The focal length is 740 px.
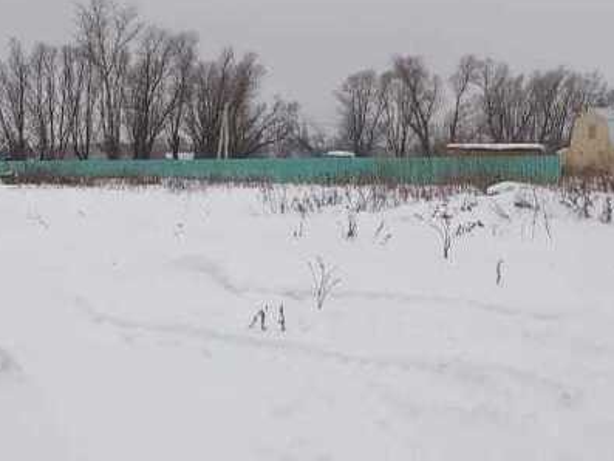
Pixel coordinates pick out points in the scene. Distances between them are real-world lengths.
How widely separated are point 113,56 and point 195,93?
23.5ft

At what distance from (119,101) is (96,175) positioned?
23.8 metres

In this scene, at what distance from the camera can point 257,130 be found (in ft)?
210

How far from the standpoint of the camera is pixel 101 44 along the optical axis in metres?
56.9

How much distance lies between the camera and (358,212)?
11528 mm

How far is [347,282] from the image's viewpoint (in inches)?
255

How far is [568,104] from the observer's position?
7285 centimetres

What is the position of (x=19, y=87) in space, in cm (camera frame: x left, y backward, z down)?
(2407, -5972, -1187)

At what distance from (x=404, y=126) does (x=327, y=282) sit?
6590 cm

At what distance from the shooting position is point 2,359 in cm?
392

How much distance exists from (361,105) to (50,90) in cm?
2917

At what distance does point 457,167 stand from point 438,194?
15.2 meters

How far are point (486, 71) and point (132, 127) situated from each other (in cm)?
3466

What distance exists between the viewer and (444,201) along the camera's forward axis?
38.2 ft

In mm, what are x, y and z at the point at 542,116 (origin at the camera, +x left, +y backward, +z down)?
(-22572, -72647, -11047)

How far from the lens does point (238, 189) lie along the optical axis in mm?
20640

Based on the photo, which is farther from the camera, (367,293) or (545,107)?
(545,107)

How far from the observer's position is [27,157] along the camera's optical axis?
56361 mm

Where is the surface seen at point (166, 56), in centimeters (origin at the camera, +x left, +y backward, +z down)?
(1149, -5860, -1407)
